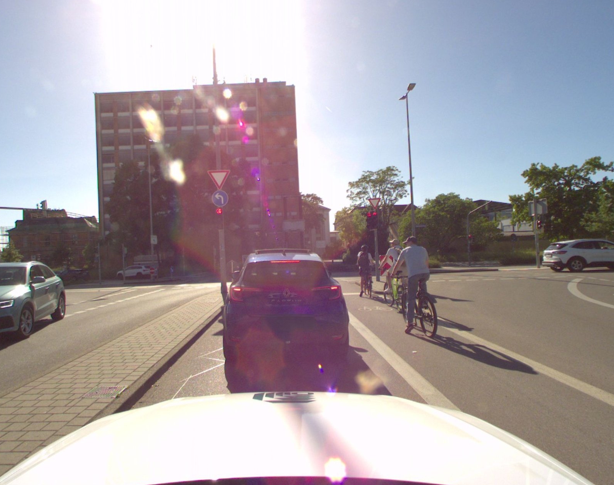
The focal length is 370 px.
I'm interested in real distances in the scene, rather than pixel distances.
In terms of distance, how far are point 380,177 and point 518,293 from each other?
54574 mm

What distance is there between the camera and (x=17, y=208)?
23338 mm

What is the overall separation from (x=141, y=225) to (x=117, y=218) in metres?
7.53

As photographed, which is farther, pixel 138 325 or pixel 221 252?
pixel 221 252

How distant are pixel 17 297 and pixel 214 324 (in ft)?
13.2

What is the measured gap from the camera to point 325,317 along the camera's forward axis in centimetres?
500

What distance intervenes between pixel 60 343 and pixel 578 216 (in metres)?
51.4

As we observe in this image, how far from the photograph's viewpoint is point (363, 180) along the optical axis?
229 ft

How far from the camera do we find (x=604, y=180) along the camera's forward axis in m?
46.5

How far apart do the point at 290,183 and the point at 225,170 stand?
6688 cm

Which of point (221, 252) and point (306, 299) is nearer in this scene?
point (306, 299)

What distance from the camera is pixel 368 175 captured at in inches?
2666

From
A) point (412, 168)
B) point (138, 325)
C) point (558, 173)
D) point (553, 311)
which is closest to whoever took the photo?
point (138, 325)

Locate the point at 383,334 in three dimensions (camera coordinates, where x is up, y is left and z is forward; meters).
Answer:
(-1.67, -1.37, 6.94)

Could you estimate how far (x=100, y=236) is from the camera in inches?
2980

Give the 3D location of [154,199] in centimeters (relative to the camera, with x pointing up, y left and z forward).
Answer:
(582, 2101, 4947)

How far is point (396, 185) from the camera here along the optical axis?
2667 inches

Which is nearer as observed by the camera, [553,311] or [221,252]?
[553,311]

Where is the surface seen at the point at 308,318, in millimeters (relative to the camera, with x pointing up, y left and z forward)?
(-1005, 3, 4972)

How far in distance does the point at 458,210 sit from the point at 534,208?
1642cm

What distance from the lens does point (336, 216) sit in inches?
3159

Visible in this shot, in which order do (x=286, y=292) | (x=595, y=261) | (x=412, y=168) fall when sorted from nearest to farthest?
(x=286, y=292) < (x=595, y=261) < (x=412, y=168)

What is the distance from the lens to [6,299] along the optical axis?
6878mm
